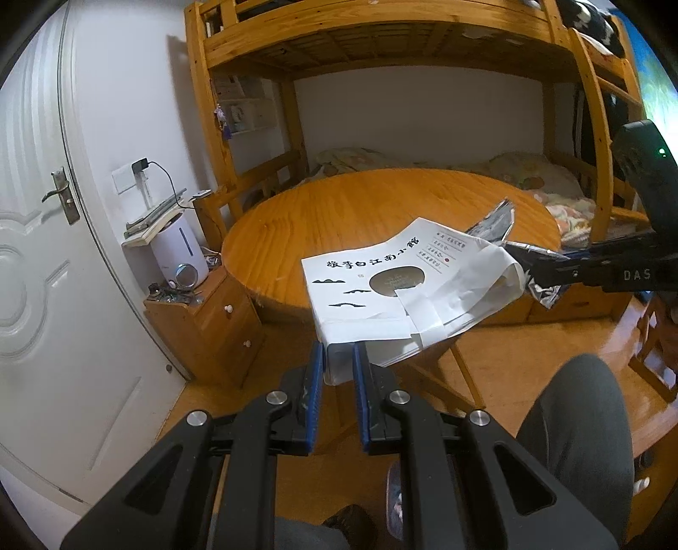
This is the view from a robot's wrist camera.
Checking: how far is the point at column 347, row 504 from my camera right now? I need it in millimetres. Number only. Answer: 618
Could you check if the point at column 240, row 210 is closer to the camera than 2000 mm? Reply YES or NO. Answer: YES
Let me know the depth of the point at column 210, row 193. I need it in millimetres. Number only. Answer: 997
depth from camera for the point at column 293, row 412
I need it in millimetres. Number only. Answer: 78
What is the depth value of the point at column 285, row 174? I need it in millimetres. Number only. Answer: 2178
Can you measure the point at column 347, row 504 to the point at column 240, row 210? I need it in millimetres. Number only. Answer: 1398
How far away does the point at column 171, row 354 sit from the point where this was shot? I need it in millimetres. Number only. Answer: 1009
